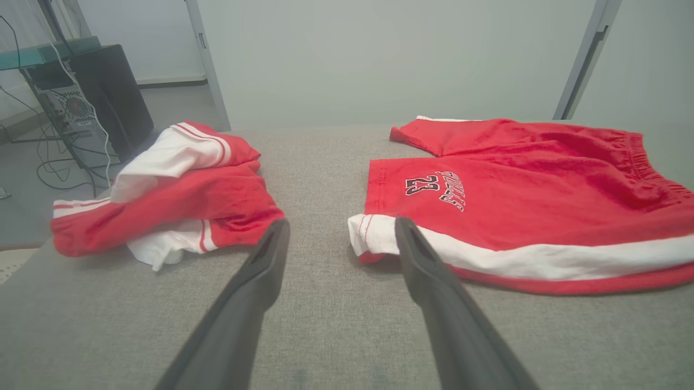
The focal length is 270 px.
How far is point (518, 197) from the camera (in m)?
0.25
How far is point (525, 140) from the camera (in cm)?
34.3
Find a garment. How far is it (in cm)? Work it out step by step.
Location: (188, 203)
Opposite edges: (147, 149), (177, 261)
Apparent span = √((177 − 147)² + (261 − 149)²) = 116 px
Real span ≈ 9.6 cm
Distance from the camera = focal length × real span ÷ apparent span = 270 × 9.6 ÷ 116 = 22.3 cm
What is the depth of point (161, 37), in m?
2.01
